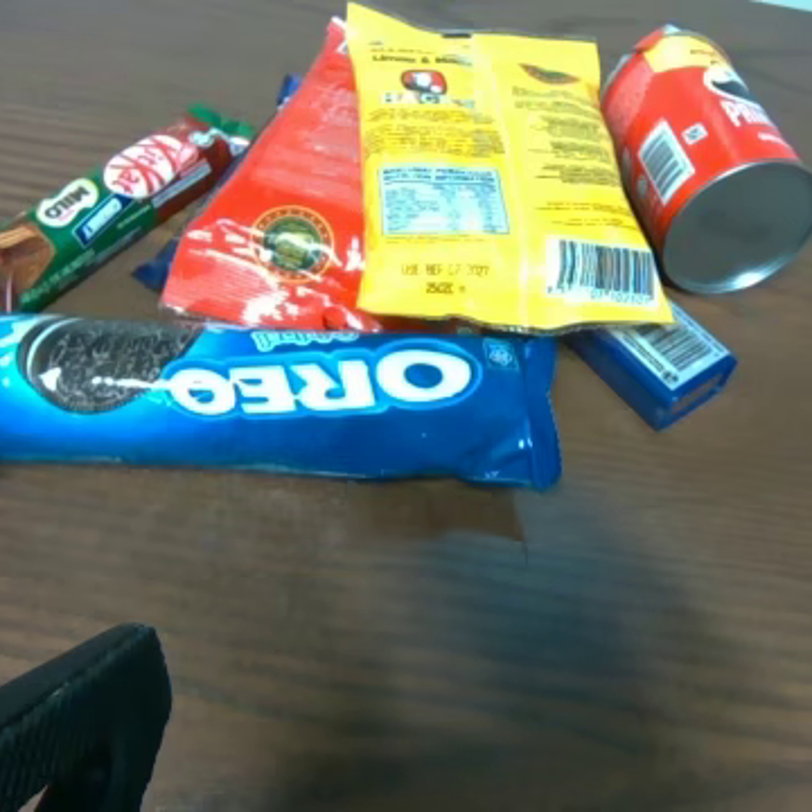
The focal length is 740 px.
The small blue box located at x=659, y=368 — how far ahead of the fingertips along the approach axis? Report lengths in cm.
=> 17.1 centimeters
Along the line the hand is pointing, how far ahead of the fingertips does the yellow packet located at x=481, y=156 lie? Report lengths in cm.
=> 20.5 centimeters
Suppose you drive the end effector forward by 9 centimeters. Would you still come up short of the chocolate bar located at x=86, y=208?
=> yep
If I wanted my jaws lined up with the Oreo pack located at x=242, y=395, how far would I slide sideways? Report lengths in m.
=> 0.073 meters to the left
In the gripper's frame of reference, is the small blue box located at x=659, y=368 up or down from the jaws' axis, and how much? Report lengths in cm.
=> 3.1 centimeters down
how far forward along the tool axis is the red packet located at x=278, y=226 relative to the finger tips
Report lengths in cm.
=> 19.2 centimeters
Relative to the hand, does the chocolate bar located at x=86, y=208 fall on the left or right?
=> left
